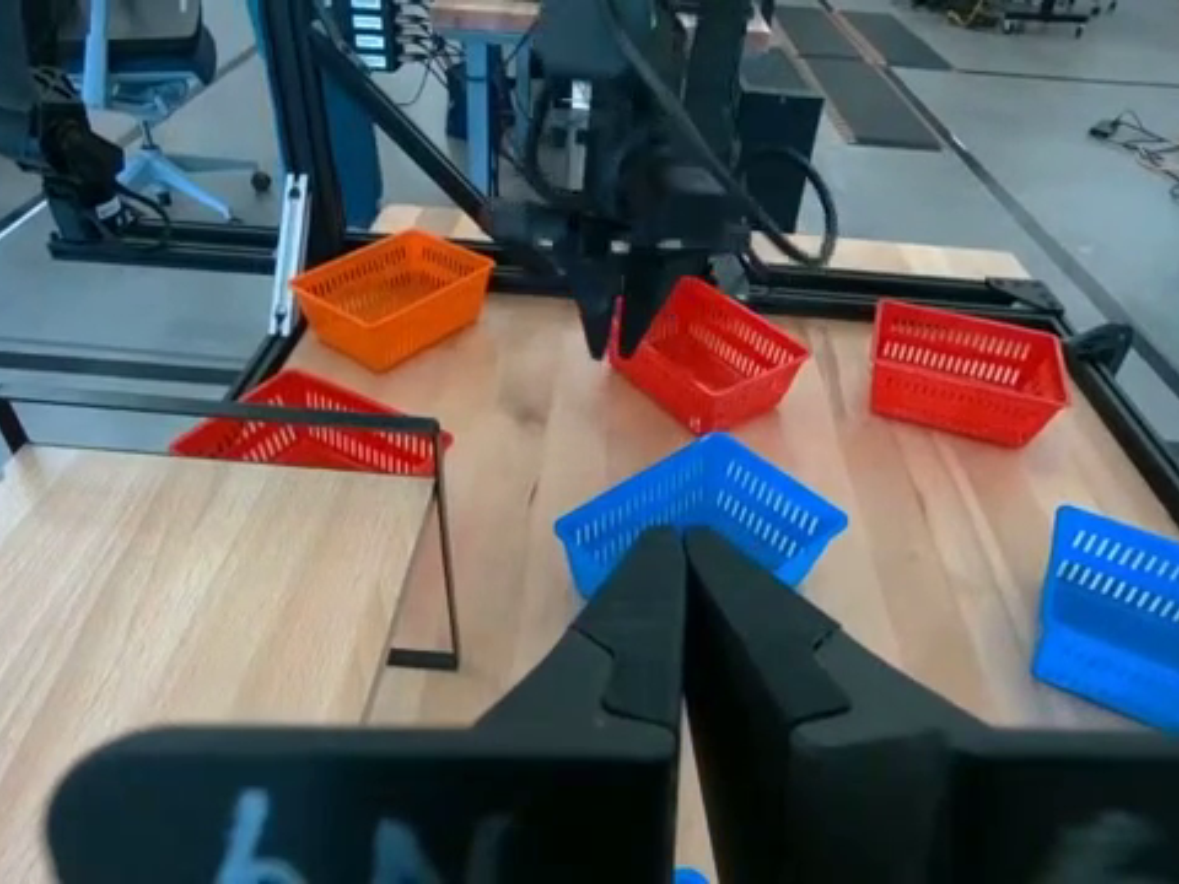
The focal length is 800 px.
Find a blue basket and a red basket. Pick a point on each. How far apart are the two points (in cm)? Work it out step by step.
Blue basket: at (708, 487), depth ≈ 56.5 cm
Red basket: at (715, 364), depth ≈ 70.6 cm
Offset across the image ≈ 10.3 cm
Depth offset = 70.6 − 56.5 = 14.1 cm
Straight-line distance = √(offset across the image² + depth offset²) = √(10.3² + 14.1²) = 17.5 cm
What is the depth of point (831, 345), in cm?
75.1
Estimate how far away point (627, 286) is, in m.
0.554
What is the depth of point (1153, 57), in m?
4.613
